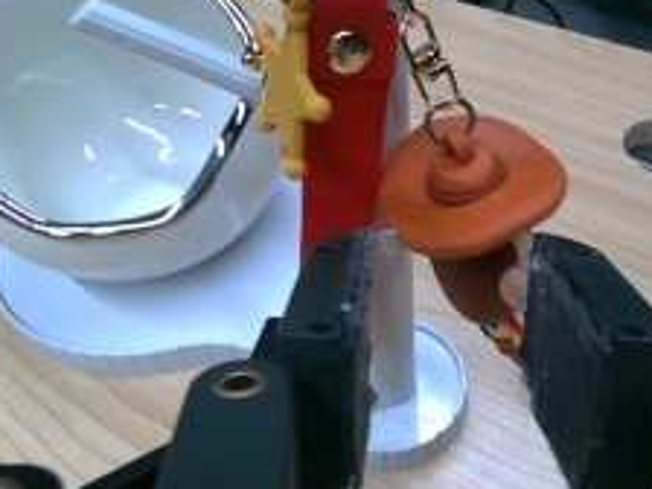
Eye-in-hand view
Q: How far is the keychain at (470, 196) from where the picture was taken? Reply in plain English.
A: The keychain at (470, 196) appears at a camera distance of 0.099 metres.
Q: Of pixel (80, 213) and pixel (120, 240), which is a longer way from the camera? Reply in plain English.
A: Between pixel (80, 213) and pixel (120, 240), the more distant from the lens is pixel (80, 213).
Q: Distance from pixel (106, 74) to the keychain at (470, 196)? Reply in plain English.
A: The straight-line distance between the keychain at (470, 196) and pixel (106, 74) is 0.242 metres.
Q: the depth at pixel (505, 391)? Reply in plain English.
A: Pixel (505, 391) lies at roughly 0.238 metres from the camera.
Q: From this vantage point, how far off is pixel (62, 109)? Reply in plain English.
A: In this image, the depth of pixel (62, 109) is roughly 0.293 metres.
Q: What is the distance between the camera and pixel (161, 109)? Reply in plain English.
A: By my estimate, pixel (161, 109) is 0.312 metres from the camera.
